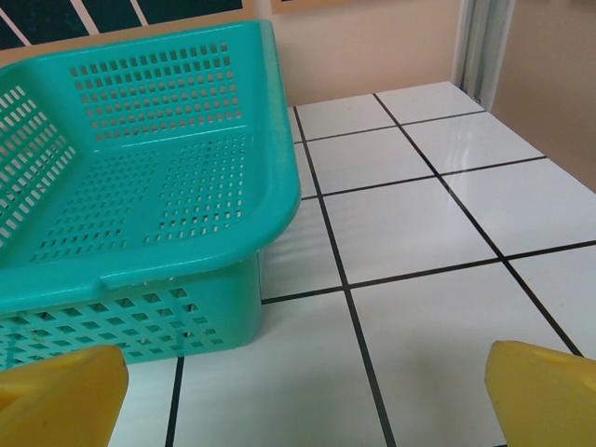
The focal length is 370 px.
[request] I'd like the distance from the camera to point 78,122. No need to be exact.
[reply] Approximately 15 inches.
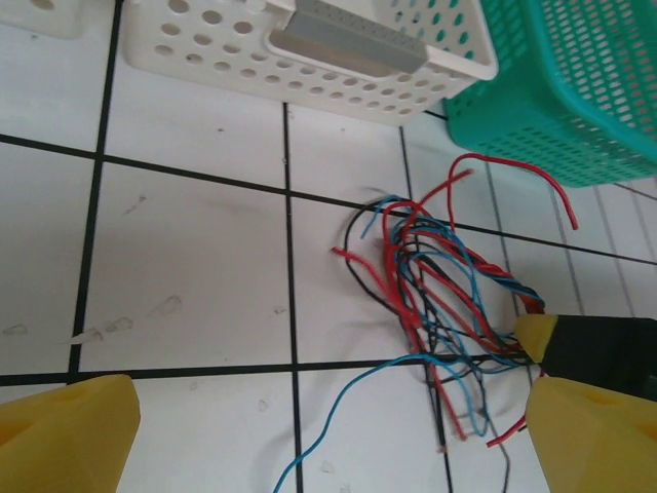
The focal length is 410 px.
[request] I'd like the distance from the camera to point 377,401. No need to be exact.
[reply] Approximately 9 inches.
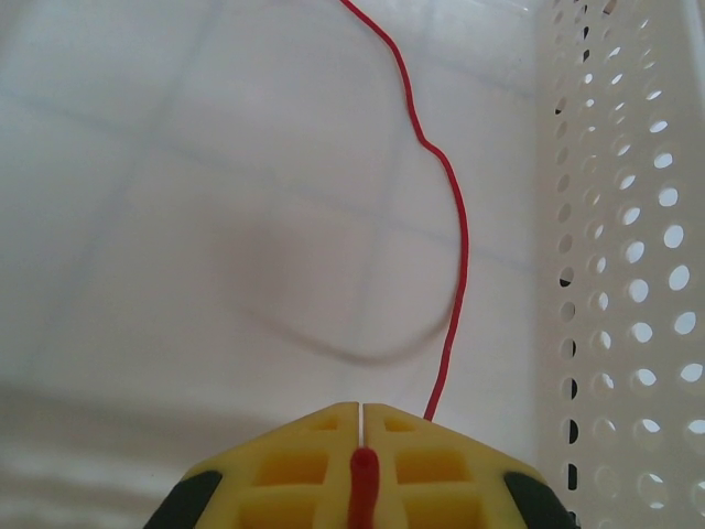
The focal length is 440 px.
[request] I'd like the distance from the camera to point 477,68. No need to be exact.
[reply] Approximately 9 inches.
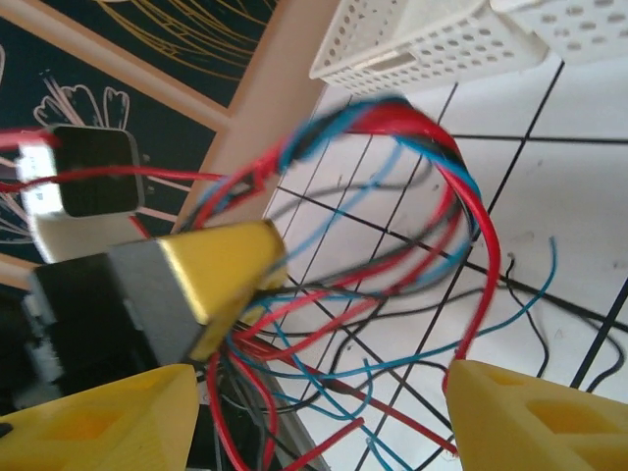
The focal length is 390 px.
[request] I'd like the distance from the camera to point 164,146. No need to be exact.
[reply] Approximately 25 inches.
